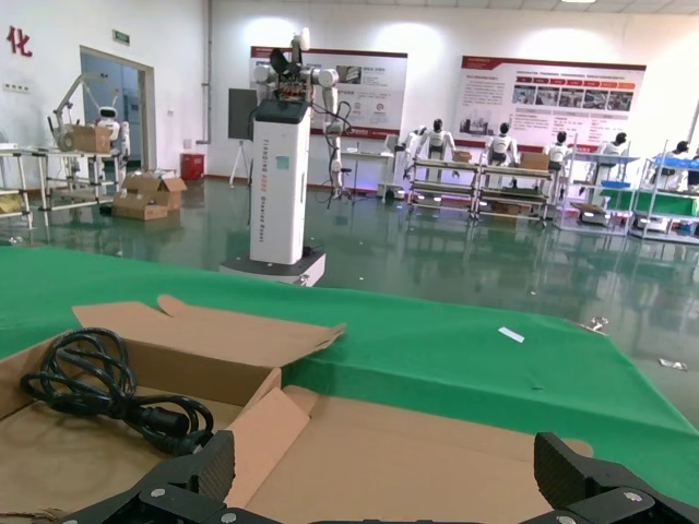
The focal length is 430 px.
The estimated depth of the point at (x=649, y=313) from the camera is 302.2 centimeters.
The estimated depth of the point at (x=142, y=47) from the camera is 580.9 centimeters.
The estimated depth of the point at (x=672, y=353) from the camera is 248.2 centimeters.
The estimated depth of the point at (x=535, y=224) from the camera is 567.3 centimeters.
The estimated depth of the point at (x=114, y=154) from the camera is 488.8 centimeters.
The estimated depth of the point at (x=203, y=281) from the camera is 81.4 centimeters.
